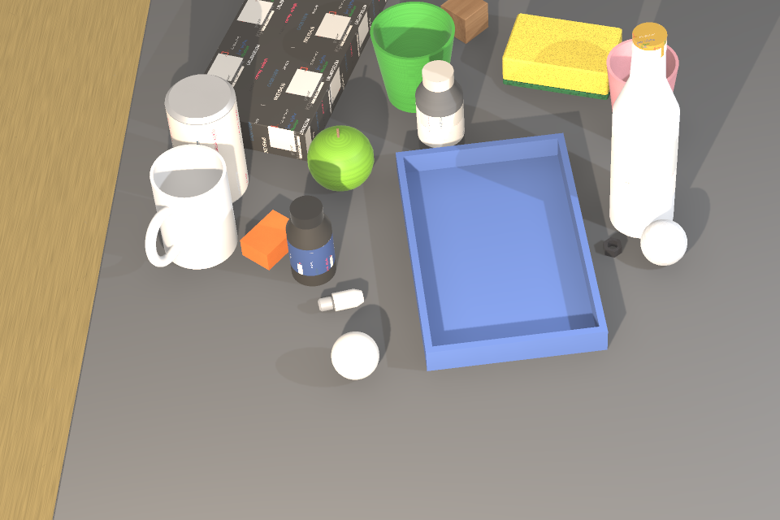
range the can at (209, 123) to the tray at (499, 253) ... 1ft.
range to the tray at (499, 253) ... 7ft.
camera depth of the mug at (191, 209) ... 6ft.
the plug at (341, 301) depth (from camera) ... 6ft.
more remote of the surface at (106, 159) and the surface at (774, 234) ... The surface at (106, 159).
